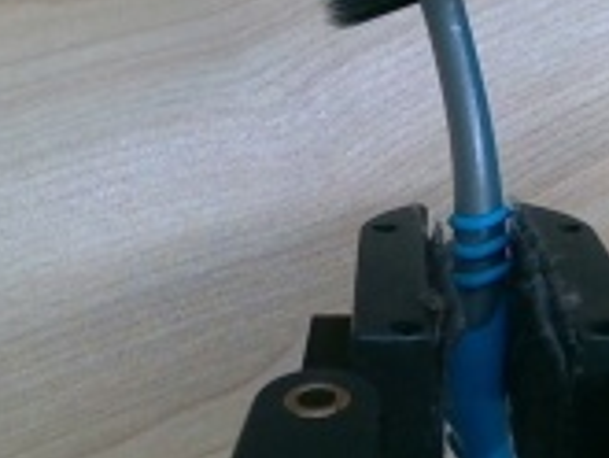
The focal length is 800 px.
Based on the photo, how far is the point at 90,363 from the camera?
0.16 meters

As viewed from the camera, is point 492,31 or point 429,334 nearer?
point 429,334

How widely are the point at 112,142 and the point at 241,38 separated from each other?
0.04 metres

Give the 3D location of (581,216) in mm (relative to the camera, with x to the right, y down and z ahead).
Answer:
(58, -3, 162)

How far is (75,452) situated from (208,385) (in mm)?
27

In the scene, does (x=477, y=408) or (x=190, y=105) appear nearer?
(x=477, y=408)

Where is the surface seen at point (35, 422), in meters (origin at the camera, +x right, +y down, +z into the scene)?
(-0.051, 0.037, 0.159)

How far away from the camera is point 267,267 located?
16.3 cm

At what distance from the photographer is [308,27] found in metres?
0.17

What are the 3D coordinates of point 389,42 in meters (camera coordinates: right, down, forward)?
(0.019, -0.040, 0.173)

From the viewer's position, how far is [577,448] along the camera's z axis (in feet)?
0.24

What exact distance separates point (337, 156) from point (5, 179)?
2.67 inches

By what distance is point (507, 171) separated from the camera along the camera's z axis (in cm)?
16.5

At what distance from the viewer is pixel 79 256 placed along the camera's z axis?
0.544 ft

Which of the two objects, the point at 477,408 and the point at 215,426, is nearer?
the point at 477,408

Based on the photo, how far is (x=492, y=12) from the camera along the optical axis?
173 millimetres

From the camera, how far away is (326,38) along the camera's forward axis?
0.17 metres

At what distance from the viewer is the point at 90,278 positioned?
0.17 meters

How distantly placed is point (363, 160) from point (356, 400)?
0.10m

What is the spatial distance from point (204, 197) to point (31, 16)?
5.6 cm
